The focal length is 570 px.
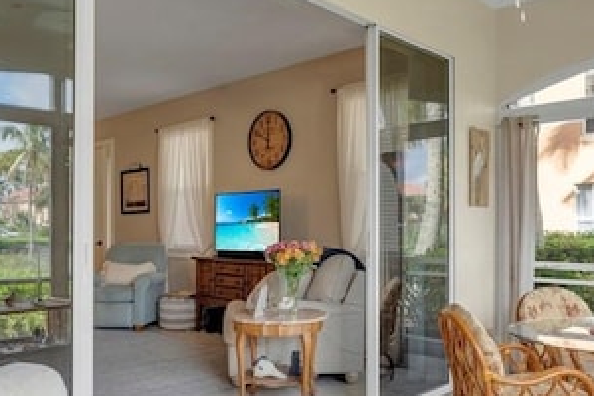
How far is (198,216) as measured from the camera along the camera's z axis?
24.6 ft

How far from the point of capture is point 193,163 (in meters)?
7.49

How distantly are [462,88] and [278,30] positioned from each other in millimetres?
1756

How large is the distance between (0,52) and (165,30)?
3.31m

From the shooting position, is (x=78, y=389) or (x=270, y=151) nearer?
(x=78, y=389)

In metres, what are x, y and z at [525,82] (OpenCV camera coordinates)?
(1.90, -0.95, 4.64)

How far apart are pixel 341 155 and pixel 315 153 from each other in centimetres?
45

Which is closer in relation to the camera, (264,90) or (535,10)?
(535,10)

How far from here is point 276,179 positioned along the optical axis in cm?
649

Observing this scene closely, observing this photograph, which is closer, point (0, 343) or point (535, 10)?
point (0, 343)

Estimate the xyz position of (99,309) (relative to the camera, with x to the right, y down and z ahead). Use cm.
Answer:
(-239, 139, 702)

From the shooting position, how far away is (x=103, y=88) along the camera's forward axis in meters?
7.23

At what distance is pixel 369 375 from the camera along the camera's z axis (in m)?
3.62

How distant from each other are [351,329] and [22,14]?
3.31 metres

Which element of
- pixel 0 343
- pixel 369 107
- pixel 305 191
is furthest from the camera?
pixel 305 191

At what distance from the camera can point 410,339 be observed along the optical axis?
159 inches

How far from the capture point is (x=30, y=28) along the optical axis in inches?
84.1

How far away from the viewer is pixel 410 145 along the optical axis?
4.02 metres

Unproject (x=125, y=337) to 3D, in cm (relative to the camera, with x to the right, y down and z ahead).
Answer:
(-192, 159, 645)

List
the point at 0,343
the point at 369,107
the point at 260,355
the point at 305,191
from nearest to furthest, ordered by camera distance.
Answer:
the point at 0,343 → the point at 369,107 → the point at 260,355 → the point at 305,191

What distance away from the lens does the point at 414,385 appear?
4.01m

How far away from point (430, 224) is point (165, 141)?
4.77 meters

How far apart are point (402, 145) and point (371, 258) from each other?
87 cm
